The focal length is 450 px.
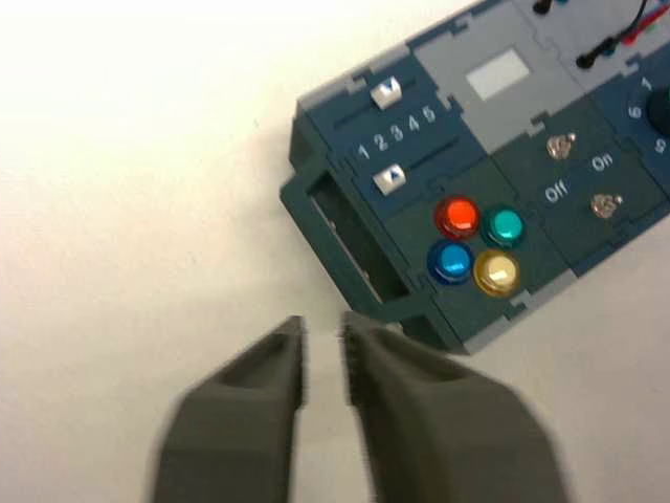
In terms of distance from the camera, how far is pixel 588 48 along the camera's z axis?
1.240 ft

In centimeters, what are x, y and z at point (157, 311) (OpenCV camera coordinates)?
(-15.0, 5.1, 37.0)

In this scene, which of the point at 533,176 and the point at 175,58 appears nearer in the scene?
the point at 533,176

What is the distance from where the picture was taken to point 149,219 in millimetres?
385

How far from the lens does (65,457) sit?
13.32 inches

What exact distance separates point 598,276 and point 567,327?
5.8 centimetres

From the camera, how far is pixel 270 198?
1.322 feet

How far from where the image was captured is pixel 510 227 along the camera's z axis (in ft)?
1.08

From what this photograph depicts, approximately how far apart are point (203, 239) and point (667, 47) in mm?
410

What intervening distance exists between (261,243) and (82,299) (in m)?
0.16

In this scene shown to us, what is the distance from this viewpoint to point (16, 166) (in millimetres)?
377

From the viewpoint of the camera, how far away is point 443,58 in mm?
358

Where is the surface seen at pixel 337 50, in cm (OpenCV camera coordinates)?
(0.2, -19.5, 44.1)

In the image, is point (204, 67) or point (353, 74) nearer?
point (353, 74)

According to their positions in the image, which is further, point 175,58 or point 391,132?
point 175,58

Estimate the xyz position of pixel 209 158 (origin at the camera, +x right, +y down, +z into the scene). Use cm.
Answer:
(-11.4, -8.4, 40.3)

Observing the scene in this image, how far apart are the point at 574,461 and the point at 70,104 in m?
0.55

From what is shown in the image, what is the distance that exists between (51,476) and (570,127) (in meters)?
0.48

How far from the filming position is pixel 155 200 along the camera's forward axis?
1.277 feet

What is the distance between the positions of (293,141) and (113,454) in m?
0.29

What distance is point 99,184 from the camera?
38.5 centimetres
